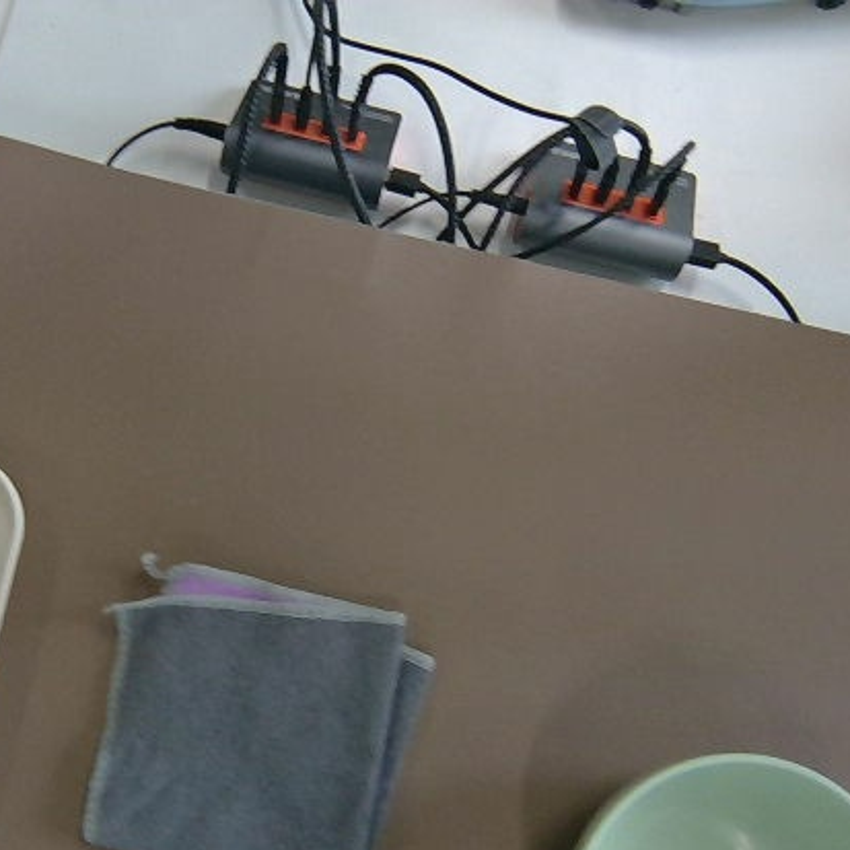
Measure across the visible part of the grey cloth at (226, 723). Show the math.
Actual span ≈ 12.8 cm
Opposite edges: (112, 693), (396, 769)
Span in pixels = √((396 - 112)² + (769 - 693)²) = 294 px
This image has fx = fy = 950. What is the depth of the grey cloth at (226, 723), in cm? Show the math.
Distance from the camera = focal length · actual span / span in pixels = 950 · 12.8 / 294 = 41.4 cm
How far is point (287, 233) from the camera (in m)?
0.444
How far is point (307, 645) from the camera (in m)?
0.418
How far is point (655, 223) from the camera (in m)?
0.516
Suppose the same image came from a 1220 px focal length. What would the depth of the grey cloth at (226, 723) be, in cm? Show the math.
Distance from the camera = focal length · actual span / span in pixels = 1220 · 12.8 / 294 = 53.1 cm
